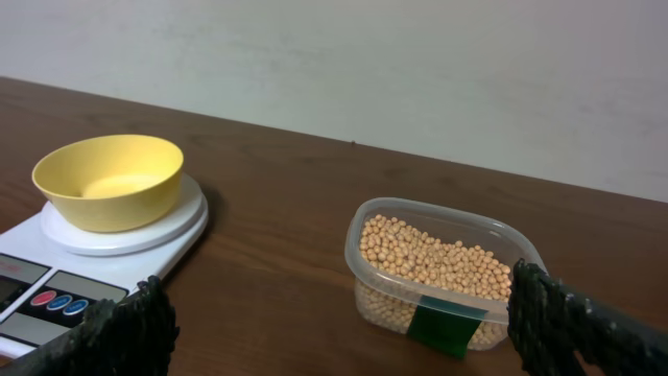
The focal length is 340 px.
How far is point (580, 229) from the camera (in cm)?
46.1
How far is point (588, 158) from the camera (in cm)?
54.2
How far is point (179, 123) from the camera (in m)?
0.607
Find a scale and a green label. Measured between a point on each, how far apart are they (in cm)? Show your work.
Scale: at (70, 266), depth ≈ 27.8 cm
Green label: at (442, 329), depth ≈ 25.7 cm
Difference in the image plane ≈ 30.4 cm
Depth difference = 27.8 − 25.7 = 2.1 cm
Straight-line distance = √(difference in the image plane² + depth difference²) = √(30.4² + 2.1²) = 30.5 cm
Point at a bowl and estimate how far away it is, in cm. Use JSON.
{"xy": [108, 179], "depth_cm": 34.2}
